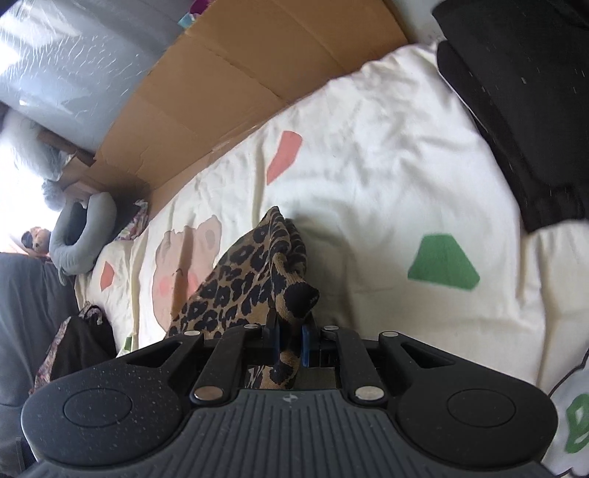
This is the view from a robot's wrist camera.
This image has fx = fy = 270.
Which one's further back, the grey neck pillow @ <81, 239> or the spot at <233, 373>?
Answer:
the grey neck pillow @ <81, 239>
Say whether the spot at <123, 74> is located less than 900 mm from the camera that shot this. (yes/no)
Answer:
yes
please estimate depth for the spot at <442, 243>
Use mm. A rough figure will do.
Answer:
approximately 191 mm
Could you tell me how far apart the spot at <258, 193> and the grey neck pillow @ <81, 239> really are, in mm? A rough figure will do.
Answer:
approximately 591 mm
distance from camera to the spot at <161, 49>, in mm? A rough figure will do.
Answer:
approximately 383 mm
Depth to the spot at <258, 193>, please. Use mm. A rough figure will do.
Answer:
approximately 359 mm
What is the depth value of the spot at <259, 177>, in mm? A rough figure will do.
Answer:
approximately 370 mm
